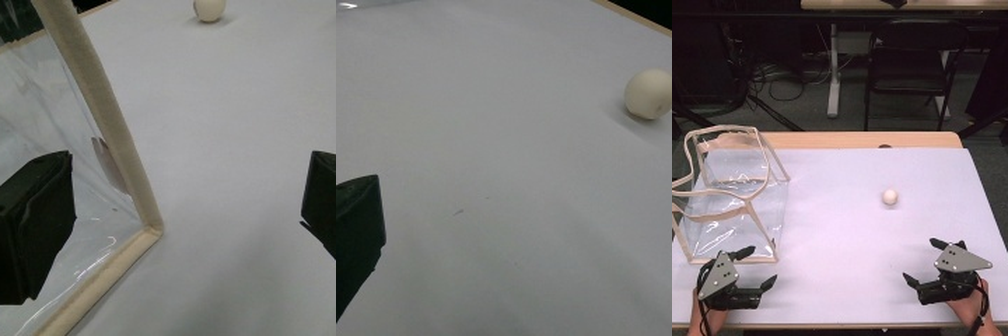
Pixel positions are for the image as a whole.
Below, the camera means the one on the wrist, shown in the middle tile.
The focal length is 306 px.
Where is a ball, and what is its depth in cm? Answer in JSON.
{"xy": [650, 93], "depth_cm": 23.3}
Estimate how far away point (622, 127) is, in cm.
24.1
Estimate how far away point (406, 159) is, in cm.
18.7
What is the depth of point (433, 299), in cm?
13.4
